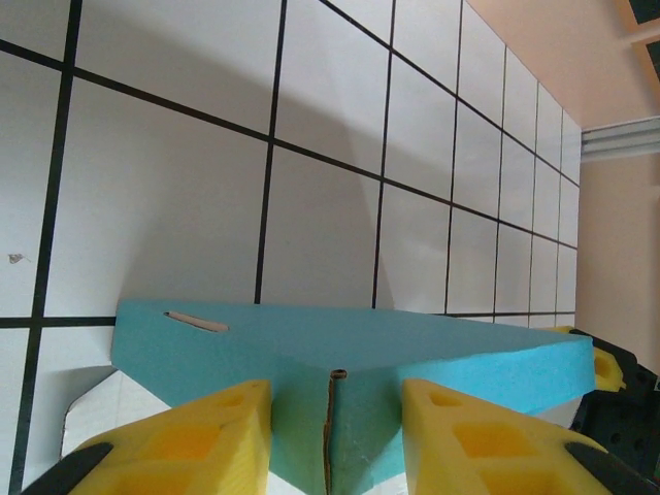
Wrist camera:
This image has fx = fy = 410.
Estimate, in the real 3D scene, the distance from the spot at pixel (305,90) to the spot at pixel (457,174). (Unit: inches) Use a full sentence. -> The distance separating the spot at pixel (305,90) and the spot at pixel (457,174) is roughly 7.3 in.
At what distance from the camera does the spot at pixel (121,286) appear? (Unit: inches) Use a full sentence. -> From the lens, the spot at pixel (121,286) is about 6.9 in away.
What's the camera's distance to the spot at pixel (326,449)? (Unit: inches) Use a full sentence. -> The spot at pixel (326,449) appears at a camera distance of 3.1 in.
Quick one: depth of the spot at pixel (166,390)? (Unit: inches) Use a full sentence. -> The estimated depth of the spot at pixel (166,390) from the camera is 5.1 in.
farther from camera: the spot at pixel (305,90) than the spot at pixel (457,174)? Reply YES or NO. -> NO
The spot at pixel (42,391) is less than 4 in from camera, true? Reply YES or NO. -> NO
